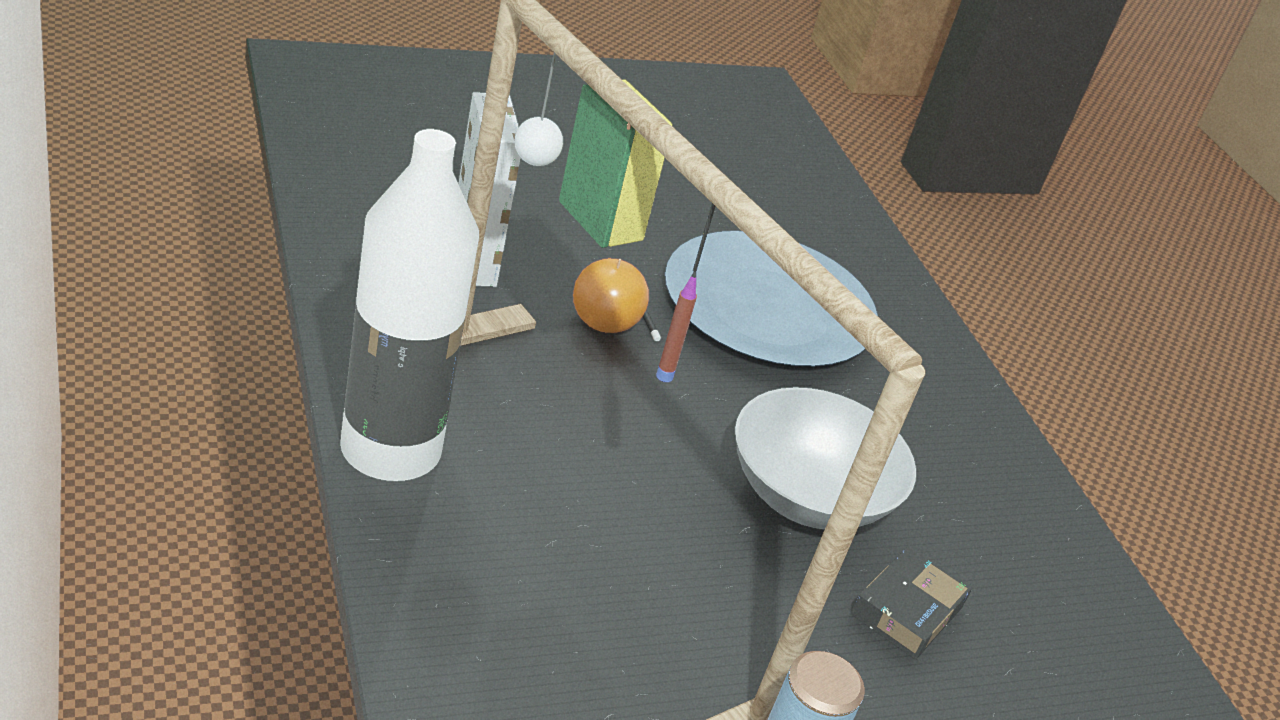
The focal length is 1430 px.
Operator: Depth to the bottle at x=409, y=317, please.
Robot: 1.11 metres
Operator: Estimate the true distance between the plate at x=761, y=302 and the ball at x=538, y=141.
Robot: 0.44 metres
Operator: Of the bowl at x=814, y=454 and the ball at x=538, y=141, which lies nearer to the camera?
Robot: the ball
